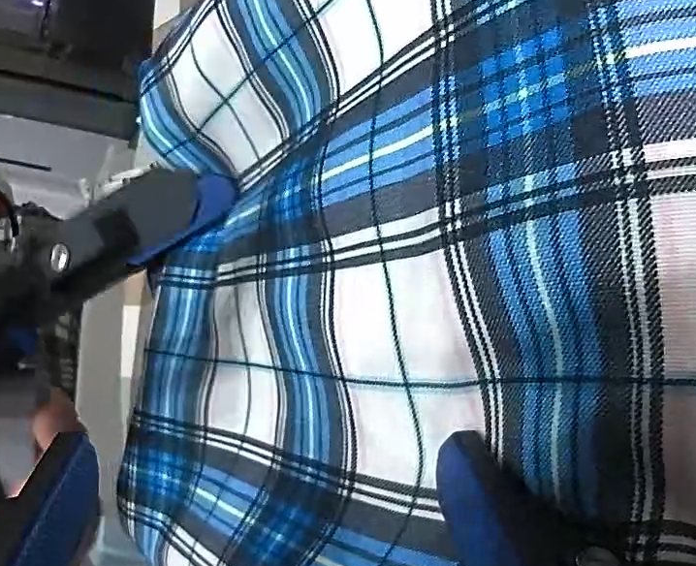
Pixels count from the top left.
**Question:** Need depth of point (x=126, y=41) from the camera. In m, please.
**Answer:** Its depth is about 2.00 m.

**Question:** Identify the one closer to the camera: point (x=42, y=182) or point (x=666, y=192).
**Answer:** It's point (x=666, y=192).

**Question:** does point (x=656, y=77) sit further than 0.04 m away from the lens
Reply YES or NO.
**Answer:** YES

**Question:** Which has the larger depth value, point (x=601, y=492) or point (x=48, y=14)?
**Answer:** It would be point (x=48, y=14).

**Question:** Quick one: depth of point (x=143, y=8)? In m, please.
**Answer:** The depth is 1.80 m.

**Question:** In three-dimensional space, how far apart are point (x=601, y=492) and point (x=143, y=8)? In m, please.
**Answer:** About 2.09 m.

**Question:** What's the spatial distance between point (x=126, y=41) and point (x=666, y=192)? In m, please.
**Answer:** Around 2.28 m.

